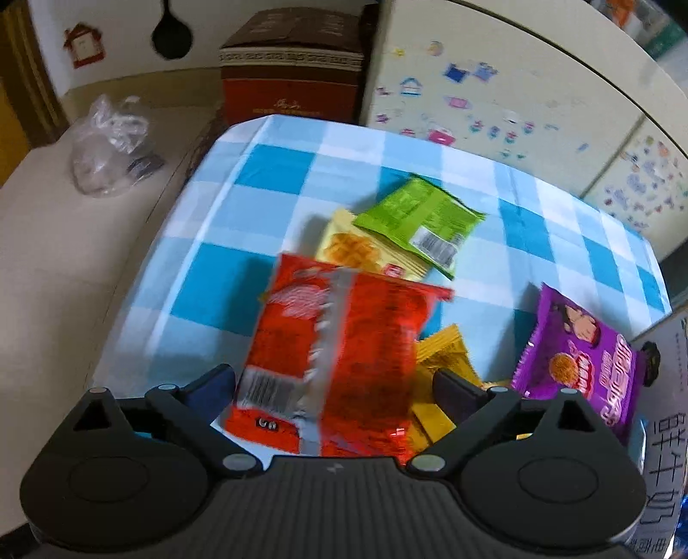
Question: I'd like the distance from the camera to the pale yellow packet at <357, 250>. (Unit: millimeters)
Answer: Close to 190 mm.

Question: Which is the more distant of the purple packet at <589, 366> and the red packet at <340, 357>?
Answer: the purple packet

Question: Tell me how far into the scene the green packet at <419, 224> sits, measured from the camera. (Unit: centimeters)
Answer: It's about 20.5 cm away.

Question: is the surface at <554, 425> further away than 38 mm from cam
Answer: Yes

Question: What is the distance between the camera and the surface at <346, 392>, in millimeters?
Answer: Around 128 mm.

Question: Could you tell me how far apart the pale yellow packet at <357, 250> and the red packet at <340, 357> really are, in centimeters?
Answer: Close to 7.8 cm.

